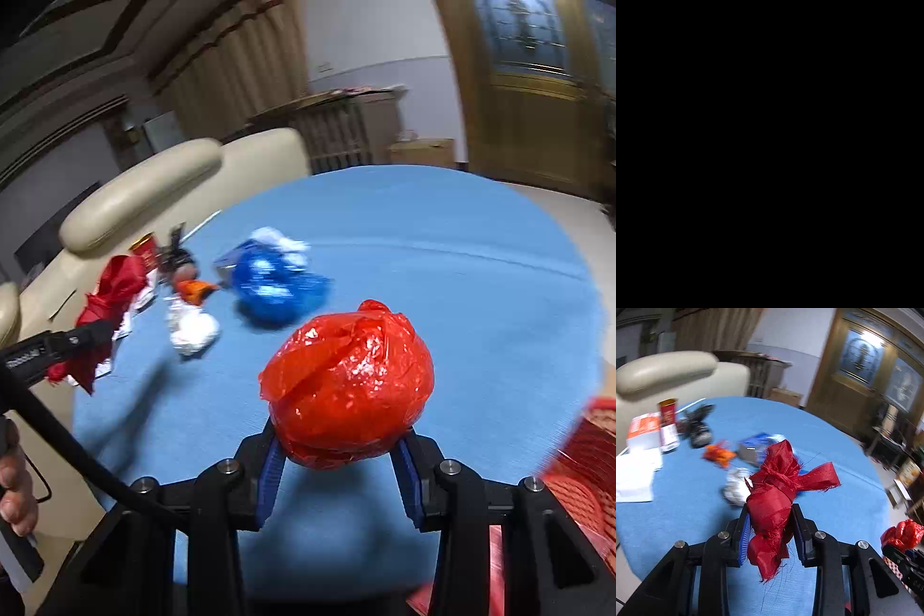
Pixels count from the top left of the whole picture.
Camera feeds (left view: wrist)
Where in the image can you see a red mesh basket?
(615, 478)

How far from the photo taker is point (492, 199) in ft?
1.314

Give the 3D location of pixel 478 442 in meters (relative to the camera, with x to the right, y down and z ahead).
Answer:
(0.109, 0.085, 0.149)

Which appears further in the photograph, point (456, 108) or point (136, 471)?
point (456, 108)

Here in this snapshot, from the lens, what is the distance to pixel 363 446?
3.23 inches

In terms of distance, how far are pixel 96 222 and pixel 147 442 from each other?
58.6 cm

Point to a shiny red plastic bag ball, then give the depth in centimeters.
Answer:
[347,386], 8.2 centimeters

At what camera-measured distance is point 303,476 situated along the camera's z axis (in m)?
0.175

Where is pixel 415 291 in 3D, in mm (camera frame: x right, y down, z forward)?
(109, -18, 281)

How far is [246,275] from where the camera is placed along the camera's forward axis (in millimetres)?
307

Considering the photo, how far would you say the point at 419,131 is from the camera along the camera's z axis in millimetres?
2107

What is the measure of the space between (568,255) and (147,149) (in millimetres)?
5031

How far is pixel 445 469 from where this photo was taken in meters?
0.066

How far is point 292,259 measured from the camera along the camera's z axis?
14.62 inches

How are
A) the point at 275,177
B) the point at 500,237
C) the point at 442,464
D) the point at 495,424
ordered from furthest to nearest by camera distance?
1. the point at 275,177
2. the point at 500,237
3. the point at 495,424
4. the point at 442,464

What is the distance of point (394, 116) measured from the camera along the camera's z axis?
6.576 feet

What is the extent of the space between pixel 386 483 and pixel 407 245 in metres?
0.287

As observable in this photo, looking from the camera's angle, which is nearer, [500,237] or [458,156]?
[500,237]

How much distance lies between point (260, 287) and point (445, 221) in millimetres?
280

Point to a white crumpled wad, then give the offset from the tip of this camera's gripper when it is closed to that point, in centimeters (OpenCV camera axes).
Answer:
(193,330), offset (-13.9, -2.6, 18.0)

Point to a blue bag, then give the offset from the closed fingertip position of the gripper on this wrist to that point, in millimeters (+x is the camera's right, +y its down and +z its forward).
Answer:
(273, 290), offset (-46, -66, 164)
